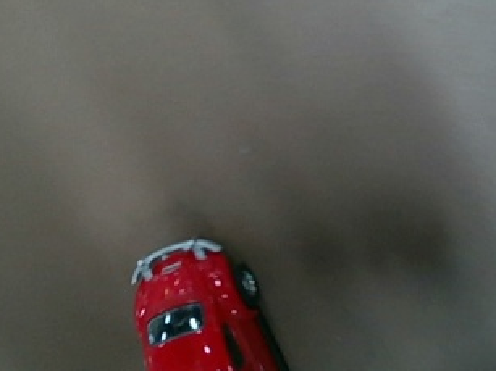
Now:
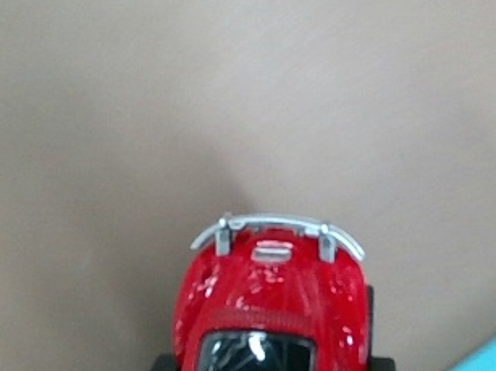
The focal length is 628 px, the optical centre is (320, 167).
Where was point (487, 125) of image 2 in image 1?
out of view
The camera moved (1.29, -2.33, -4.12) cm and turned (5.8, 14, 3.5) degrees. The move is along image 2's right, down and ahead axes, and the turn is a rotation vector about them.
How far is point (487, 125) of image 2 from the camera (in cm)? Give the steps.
Same point in image 1: out of view, so can't triangulate
Estimated depth ≈ 29.0 cm
